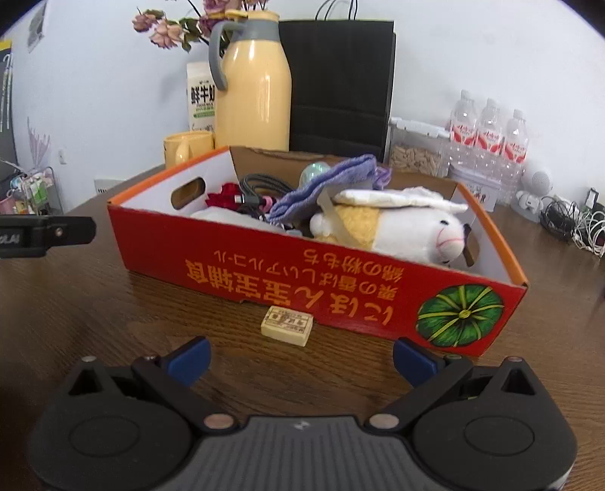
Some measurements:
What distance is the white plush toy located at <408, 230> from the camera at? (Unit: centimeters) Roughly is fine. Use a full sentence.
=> Seen from the camera, the white plush toy located at <408, 230> lies at a depth of 18 centimeters.
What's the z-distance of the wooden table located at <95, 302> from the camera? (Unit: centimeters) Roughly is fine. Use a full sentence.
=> The wooden table located at <95, 302> lies at roughly 20 centimeters from the camera.
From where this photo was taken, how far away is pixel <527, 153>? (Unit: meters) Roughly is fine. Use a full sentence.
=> Pixel <527, 153> lies at roughly 0.43 meters from the camera.
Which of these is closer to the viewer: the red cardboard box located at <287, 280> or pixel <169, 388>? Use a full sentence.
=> Of the red cardboard box located at <287, 280> and pixel <169, 388>, the lower depth value goes to pixel <169, 388>.
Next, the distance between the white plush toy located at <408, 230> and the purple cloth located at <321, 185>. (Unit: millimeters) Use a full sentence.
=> A string stretched from the white plush toy located at <408, 230> to the purple cloth located at <321, 185> would measure 69 millimeters.
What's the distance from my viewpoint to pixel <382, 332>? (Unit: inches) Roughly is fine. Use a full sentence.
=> Relative to the camera, pixel <382, 332> sits at a depth of 7 inches.
